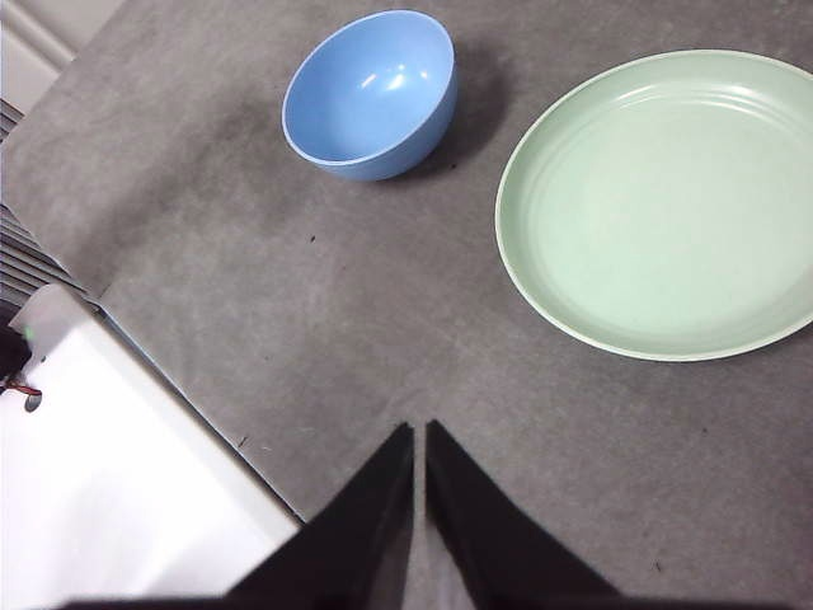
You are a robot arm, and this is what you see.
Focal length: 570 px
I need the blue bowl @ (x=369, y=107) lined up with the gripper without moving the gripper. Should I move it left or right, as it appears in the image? right
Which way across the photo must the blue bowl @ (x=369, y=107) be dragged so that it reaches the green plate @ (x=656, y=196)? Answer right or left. right
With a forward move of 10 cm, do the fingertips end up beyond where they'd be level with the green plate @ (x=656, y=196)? no
